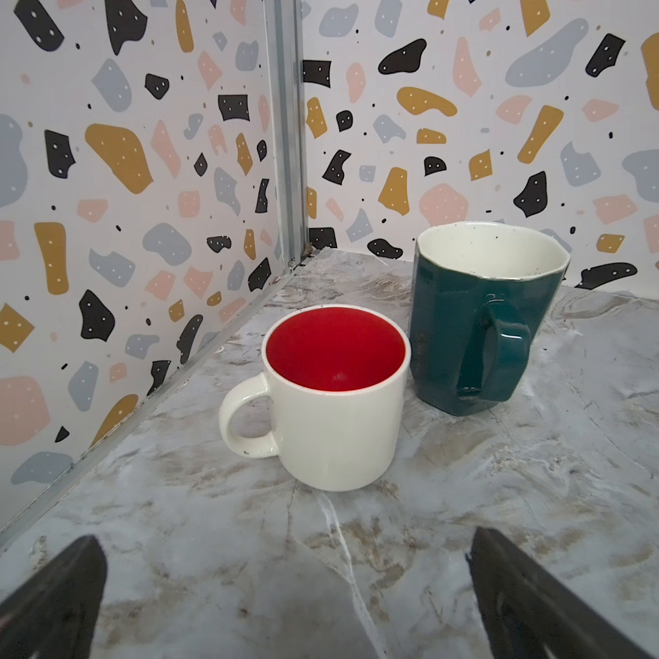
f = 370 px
Which way to the dark green mug at (463, 339) from the tool tip, left or right? Answer: right
Tell me how much farther the gripper must advance to line up with the dark green mug at (463, 339). In millimetres, please. Answer: 136 millimeters
How far does the red-lined mug at (335, 351) sit from the gripper fingertips, in millimetres? Answer: 166 millimeters
